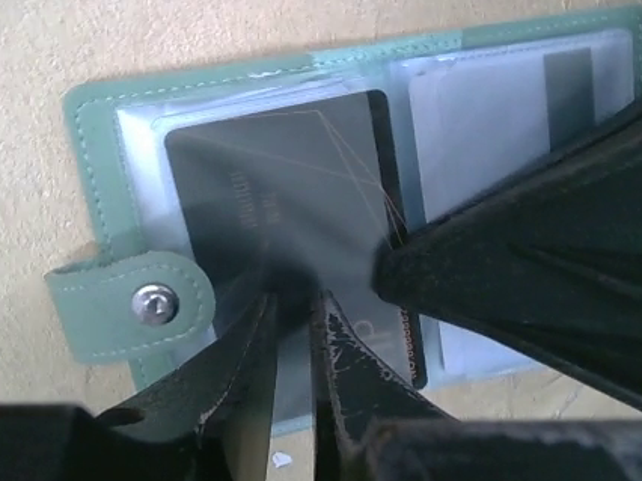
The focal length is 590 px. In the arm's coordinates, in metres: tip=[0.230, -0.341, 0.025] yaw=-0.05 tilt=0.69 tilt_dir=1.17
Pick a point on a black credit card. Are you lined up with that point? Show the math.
Black credit card: at (293, 186)
Going straight down, the gripper lands at: (285, 295)
Error right in the image ~ 0.002 m
Error up in the image ~ 0.029 m
Image right, in the arm's axes = (cos(yaw), sin(yaw)) = (cos(-0.05), sin(-0.05)) = (0.999, -0.050)
Image up, in the arm's axes = (-sin(yaw), cos(yaw)) = (0.050, 0.999)
Move = error right * image right + error up * image up = 0.002 * (0.999, -0.050) + 0.029 * (0.050, 0.999) = (0.003, 0.029) m
Target = tip + move = (0.230, -0.341) + (0.003, 0.029) = (0.233, -0.312) m
Distance to move = sqrt(0.003**2 + 0.029**2) = 0.029 m
Lined up (within 0.02 m)? 0.029 >= 0.02, so no
